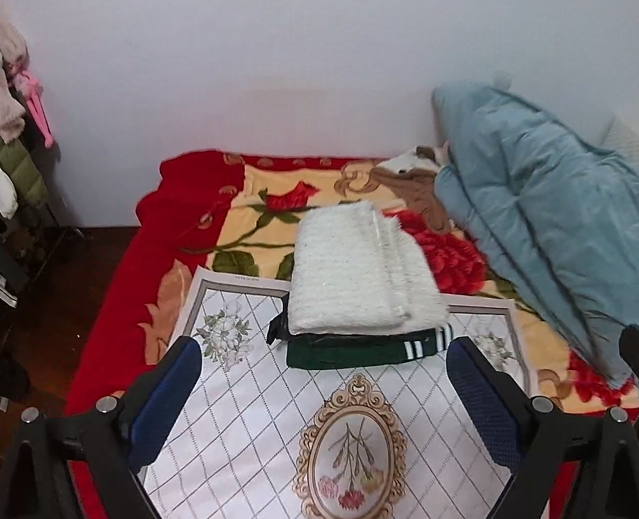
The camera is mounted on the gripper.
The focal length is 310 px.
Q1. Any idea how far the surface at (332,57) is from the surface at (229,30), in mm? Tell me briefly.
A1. About 404 mm apart.

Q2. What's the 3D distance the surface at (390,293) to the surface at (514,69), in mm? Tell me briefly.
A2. Roughly 1152 mm.

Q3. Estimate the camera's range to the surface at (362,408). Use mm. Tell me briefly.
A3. Around 547 mm.

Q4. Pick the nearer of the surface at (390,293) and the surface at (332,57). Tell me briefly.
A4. Looks like the surface at (390,293).

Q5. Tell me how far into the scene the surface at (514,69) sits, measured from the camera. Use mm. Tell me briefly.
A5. The camera is 930 mm from the surface at (514,69).

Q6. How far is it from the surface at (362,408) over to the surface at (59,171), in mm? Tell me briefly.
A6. Roughly 1911 mm in a straight line.

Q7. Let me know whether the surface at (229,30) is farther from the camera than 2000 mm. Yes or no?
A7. no

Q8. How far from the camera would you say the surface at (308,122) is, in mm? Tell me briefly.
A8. Close to 1215 mm.

